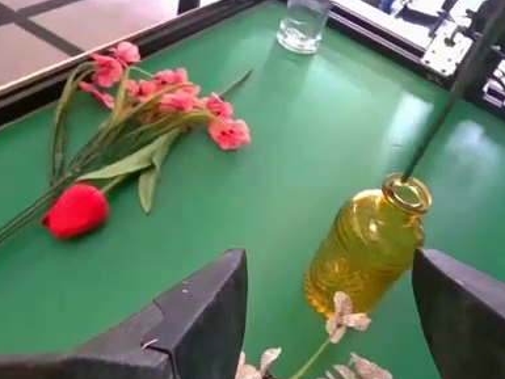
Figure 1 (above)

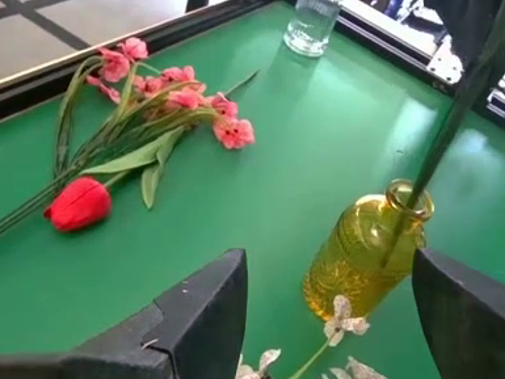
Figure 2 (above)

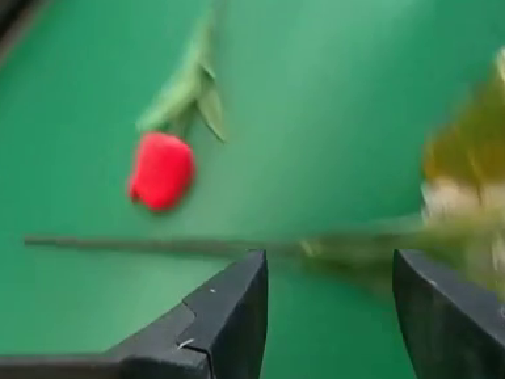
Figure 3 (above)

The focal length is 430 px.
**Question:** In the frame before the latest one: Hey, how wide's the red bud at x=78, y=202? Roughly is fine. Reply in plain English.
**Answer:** Roughly 2 inches.

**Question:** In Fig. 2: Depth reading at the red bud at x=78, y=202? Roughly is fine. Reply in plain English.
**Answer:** Roughly 12 inches from the viewpoint.

